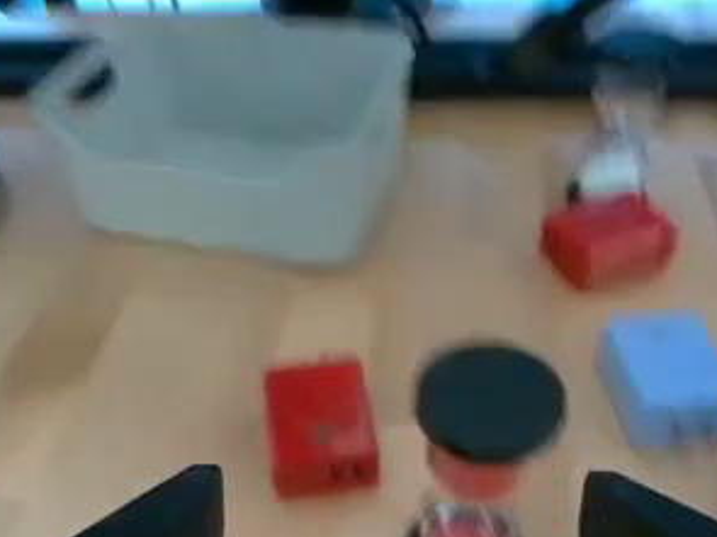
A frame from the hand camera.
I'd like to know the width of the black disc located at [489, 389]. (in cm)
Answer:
About 4.4 centimeters
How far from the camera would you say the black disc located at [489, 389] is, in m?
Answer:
About 0.243 meters
